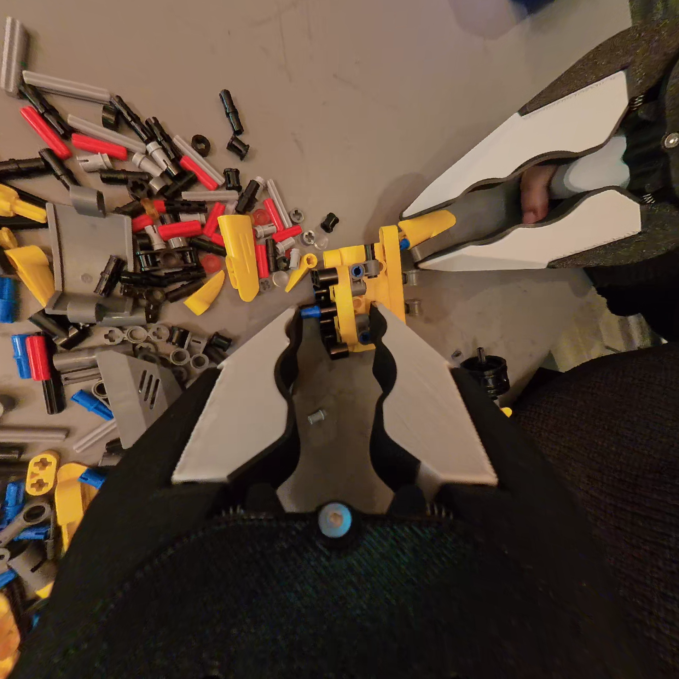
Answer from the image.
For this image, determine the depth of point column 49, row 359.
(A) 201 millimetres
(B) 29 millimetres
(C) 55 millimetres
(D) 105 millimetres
D
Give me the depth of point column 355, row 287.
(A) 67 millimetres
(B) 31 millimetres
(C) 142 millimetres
C
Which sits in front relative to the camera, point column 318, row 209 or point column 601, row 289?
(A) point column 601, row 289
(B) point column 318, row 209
B
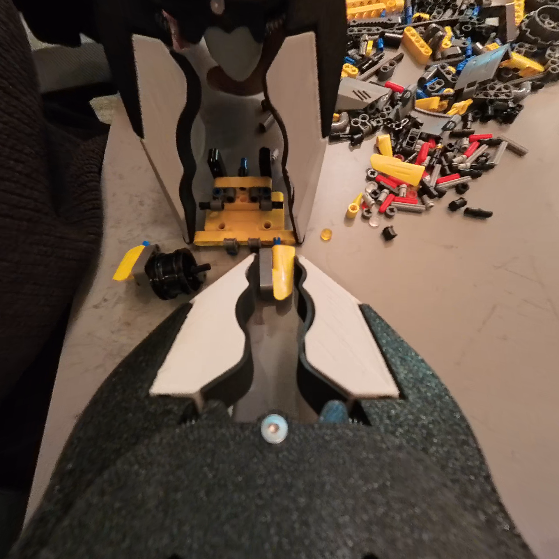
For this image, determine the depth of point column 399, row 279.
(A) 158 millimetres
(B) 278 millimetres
A
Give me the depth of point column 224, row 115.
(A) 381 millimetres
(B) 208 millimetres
B
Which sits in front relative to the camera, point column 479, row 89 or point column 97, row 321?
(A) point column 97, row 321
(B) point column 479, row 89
A
